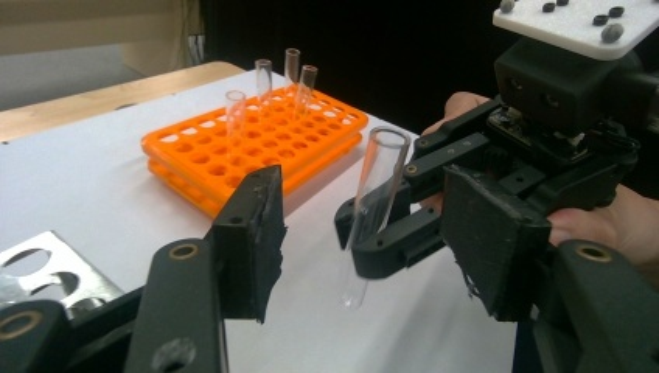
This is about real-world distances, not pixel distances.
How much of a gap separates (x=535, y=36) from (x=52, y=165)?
1.314 feet

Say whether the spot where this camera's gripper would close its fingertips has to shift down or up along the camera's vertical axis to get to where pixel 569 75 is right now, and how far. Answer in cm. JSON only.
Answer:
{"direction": "up", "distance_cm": 4.4}

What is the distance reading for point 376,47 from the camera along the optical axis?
1100 millimetres

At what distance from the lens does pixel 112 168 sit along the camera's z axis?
338 mm

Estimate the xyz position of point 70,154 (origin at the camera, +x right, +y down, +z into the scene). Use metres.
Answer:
(-0.264, -0.033, 0.342)

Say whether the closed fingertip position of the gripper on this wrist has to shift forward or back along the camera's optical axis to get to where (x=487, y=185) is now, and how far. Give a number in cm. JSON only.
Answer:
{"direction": "back", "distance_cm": 2.6}

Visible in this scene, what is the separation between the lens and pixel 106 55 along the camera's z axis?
2.000 metres

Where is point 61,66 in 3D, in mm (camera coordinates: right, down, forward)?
(-1477, -665, 1845)

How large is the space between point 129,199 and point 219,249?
0.286 metres

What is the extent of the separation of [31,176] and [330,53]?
3.494 feet

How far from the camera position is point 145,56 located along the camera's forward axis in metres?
1.757

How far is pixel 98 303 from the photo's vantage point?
156 mm

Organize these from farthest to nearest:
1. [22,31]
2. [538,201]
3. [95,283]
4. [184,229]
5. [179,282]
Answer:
[22,31]
[184,229]
[95,283]
[538,201]
[179,282]

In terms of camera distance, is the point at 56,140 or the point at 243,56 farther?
the point at 243,56

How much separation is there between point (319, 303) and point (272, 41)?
1.295 metres

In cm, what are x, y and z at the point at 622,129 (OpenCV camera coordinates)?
(12.7, -2.5, 14.5)

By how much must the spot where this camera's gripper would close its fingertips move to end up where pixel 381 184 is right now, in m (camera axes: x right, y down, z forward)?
(0.010, -0.003, 0.019)

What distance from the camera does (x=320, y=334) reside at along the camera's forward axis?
24.4 cm

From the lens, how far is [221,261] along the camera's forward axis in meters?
0.073

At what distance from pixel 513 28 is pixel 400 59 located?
3.272 feet

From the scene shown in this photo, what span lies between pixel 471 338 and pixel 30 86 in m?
2.166

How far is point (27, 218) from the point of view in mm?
272

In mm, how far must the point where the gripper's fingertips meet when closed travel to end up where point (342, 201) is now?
257

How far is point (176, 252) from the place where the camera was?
7.1 centimetres

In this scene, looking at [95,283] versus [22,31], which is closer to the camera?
[95,283]

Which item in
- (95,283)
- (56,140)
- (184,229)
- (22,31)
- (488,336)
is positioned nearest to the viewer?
(95,283)

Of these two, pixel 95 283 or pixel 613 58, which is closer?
pixel 613 58
